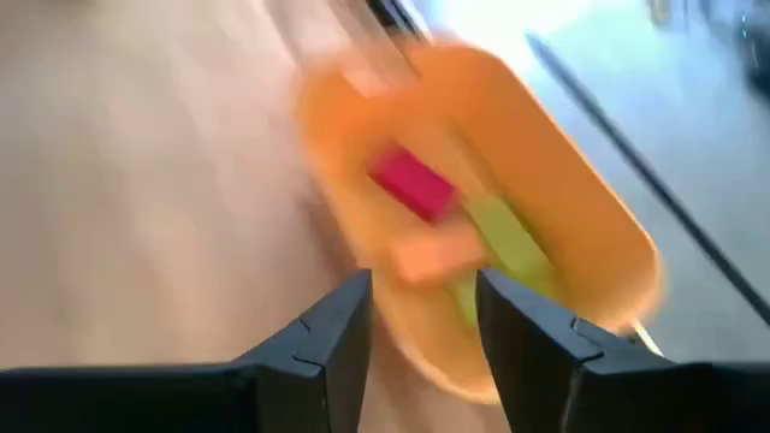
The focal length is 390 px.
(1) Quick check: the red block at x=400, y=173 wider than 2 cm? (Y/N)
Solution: Y.
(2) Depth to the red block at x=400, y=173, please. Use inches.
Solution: Around 10.5 in.
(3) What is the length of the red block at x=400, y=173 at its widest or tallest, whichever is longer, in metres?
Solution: Around 0.057 m.
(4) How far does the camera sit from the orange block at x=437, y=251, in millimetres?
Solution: Around 252 mm.
